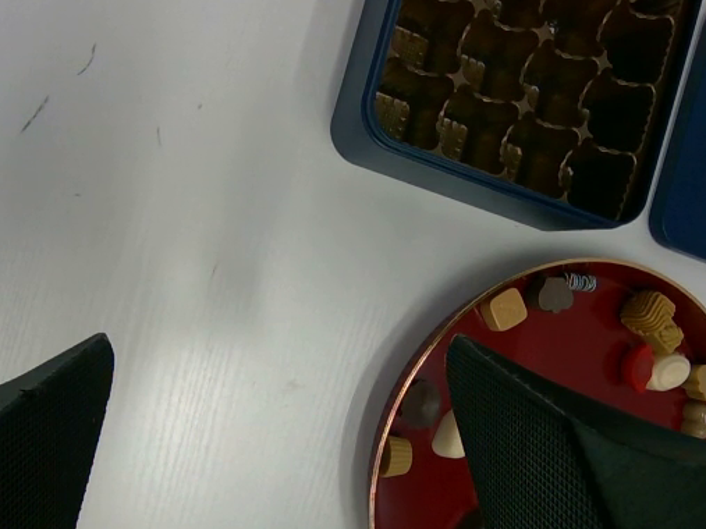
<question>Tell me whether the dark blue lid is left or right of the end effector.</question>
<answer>right</answer>
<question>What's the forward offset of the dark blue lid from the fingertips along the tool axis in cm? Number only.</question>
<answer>21.0</answer>
